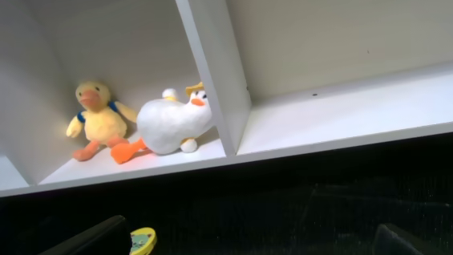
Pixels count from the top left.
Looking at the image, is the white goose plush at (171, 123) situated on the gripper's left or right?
Left.
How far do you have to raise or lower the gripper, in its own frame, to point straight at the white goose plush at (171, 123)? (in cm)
6.5 centimeters down.
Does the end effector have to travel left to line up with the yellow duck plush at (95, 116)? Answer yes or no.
Yes.
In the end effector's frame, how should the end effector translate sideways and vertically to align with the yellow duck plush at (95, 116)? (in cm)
27.4 centimeters left; 9.4 centimeters down.
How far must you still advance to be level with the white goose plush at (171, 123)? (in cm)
Approximately 23.7 centimeters.
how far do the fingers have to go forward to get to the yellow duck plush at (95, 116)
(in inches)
Approximately 12.9 inches.
